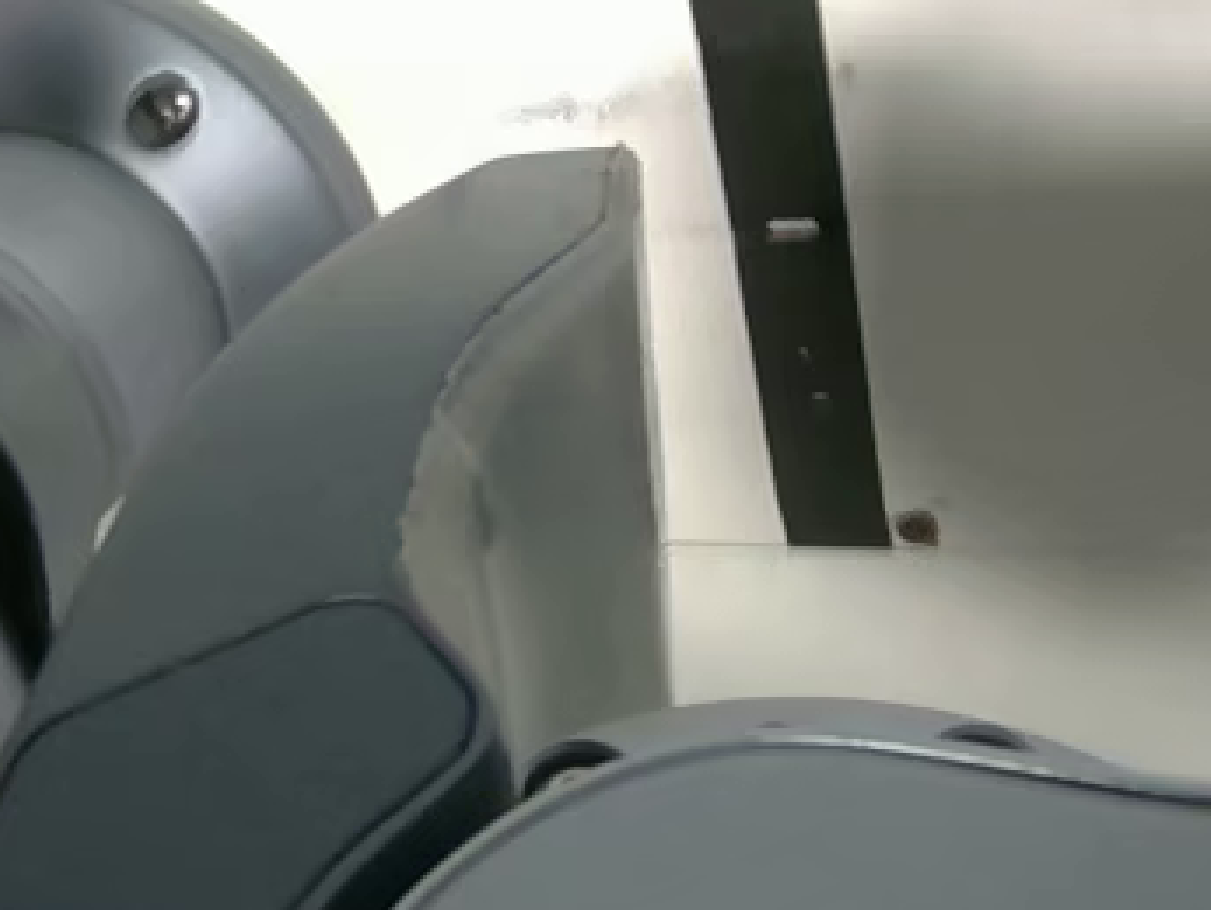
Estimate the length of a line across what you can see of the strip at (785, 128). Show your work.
Actual size ≈ 1.9 cm
Endpoints: (717, 138), (835, 121)
Size in the image = √((835 − 717)² + (138 − 121)²) = 119 px
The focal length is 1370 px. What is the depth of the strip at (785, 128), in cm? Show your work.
Distance from the camera = focal length × actual size / size in the image = 1370 × 1.9 / 119 = 21.9 cm
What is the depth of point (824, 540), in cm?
25.9
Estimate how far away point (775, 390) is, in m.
0.245
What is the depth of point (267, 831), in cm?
6.4
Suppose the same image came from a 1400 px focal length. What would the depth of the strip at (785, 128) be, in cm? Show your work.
Distance from the camera = focal length × actual size / size in the image = 1400 × 1.9 / 119 = 22.4 cm
